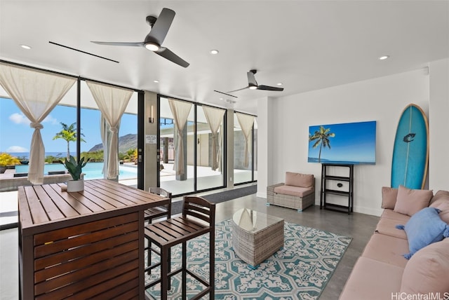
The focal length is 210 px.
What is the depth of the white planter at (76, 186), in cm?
196.1
